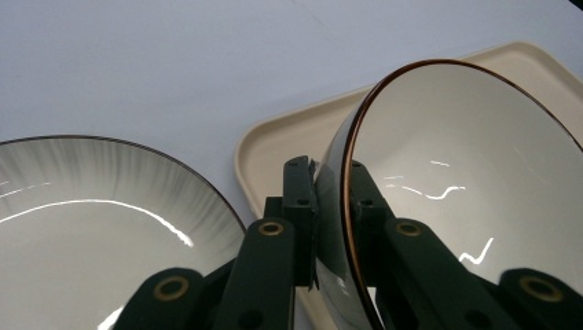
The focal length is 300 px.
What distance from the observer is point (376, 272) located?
0.073 meters

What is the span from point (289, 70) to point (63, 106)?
162 mm

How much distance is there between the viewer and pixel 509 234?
0.128 metres

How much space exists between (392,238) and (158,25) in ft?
0.842

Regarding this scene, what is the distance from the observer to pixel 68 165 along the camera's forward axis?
15.3cm

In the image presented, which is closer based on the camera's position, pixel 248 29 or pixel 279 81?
pixel 279 81

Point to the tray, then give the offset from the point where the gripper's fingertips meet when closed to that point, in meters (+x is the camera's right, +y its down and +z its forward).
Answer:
(289, 134), offset (-0.011, -0.030, 0.102)

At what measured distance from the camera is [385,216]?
7.1cm

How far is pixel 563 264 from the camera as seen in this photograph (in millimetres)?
110

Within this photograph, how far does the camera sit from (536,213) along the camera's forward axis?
0.119 m

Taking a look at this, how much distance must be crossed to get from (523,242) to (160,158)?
173mm

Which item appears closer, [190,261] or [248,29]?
[190,261]

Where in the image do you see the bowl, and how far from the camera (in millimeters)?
(469, 193), 136 millimeters

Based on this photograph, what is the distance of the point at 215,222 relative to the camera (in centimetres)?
15.6

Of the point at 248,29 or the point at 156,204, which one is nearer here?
the point at 156,204

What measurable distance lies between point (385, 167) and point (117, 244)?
0.465 feet

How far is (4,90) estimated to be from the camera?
0.188m

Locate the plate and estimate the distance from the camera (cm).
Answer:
(84, 227), 15.4 cm

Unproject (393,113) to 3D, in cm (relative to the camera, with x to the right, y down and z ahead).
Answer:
(3.9, -2.0, 11.3)

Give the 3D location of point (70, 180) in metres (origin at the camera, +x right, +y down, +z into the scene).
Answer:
(-0.115, 0.008, 0.155)
